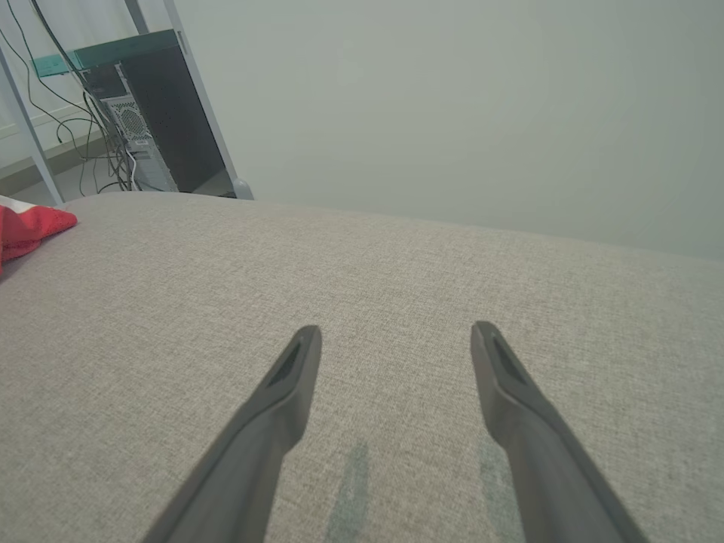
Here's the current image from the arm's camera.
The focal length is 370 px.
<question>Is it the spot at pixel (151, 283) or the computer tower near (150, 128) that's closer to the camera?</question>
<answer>spot at pixel (151, 283)</answer>
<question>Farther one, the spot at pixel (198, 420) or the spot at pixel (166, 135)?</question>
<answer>spot at pixel (166, 135)</answer>
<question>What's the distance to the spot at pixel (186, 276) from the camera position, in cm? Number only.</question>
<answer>28.0</answer>
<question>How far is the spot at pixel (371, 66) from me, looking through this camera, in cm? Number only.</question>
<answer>50.4</answer>
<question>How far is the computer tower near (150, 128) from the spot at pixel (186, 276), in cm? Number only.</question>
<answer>99.3</answer>
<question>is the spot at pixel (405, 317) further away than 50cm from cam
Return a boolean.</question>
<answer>False</answer>
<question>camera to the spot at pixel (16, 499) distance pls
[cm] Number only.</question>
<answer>15.1</answer>
